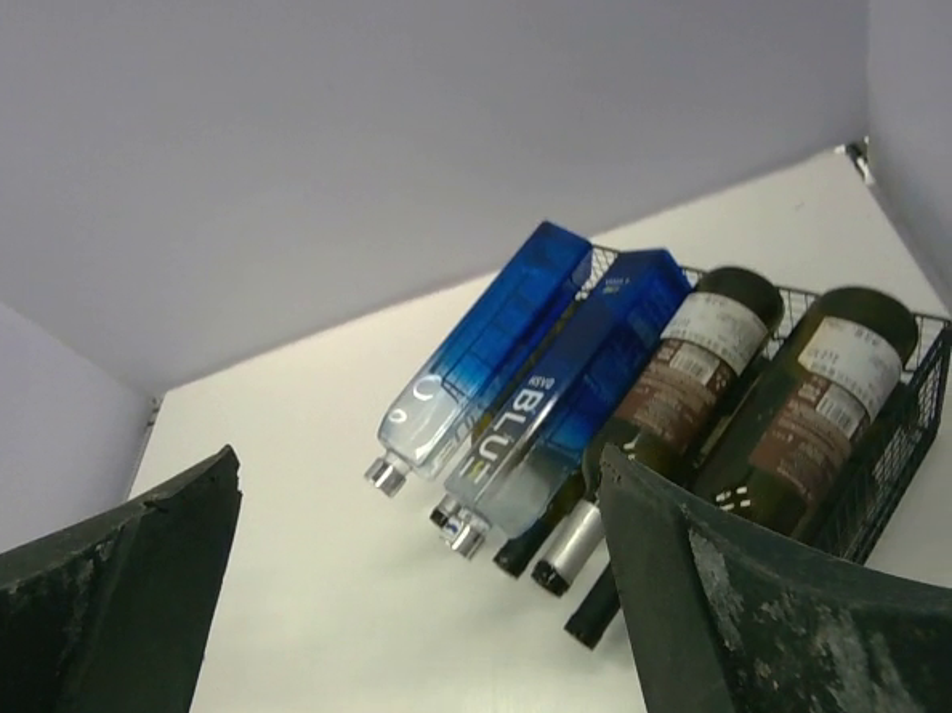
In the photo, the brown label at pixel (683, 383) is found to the right of the gripper.
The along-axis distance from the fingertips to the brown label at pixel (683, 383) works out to 8 inches.
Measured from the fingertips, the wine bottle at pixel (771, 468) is 13 inches away.
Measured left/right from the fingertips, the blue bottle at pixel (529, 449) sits 3 inches to the right.
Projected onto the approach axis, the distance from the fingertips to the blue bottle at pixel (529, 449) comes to 8 inches.
